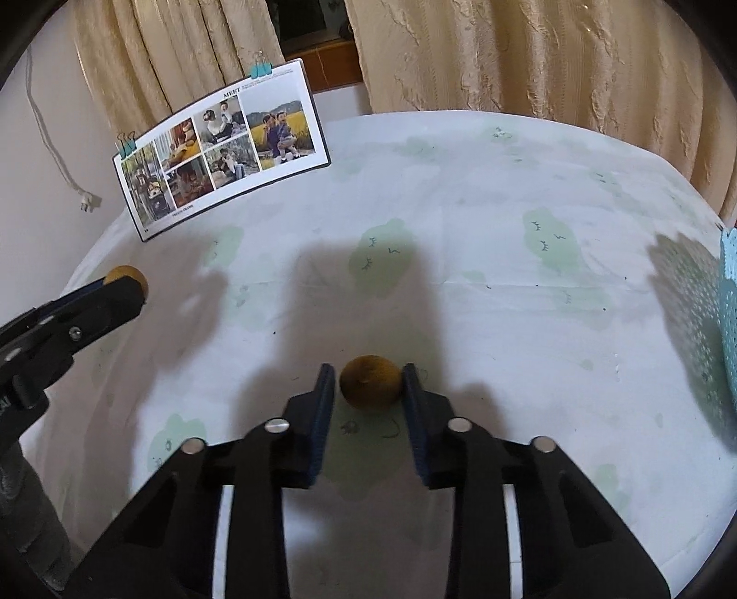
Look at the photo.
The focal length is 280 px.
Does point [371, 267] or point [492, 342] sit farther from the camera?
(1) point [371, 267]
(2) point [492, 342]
(1) point [371, 267]

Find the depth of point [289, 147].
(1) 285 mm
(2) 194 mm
(1) 285 mm

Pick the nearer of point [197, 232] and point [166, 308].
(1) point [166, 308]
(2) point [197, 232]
(1) point [166, 308]

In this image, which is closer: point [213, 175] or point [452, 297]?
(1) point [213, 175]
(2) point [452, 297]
(2) point [452, 297]

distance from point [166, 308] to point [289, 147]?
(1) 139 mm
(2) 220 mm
(2) 220 mm

